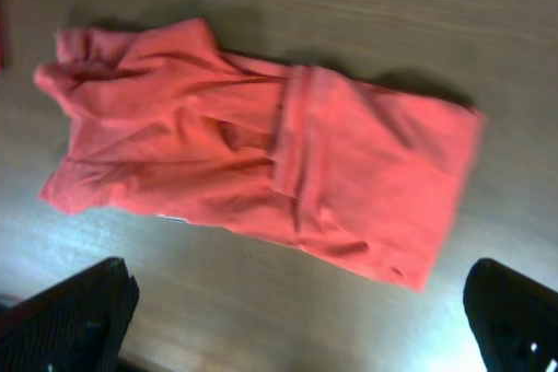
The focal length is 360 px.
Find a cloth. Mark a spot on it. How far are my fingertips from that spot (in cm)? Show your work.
Where the fingertips would meet: pixel (297, 304), depth: about 9.5 cm
Cloth: pixel (298, 157), depth: about 34.7 cm
Forward = object depth - fingertip depth = 34.7 - 9.5 = 25.2 cm
Right of the fingertips: about 0.0 cm
Down from the fingertips: about -5.1 cm
Straight-line distance = sqrt(forward^2 + right^2 + down^2) = sqrt(25.2^2 + 0.0^2 + (-5.1)^2) = 25.7 cm
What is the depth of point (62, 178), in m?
0.416
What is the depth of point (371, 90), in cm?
34.2
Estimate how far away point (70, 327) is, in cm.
7.1
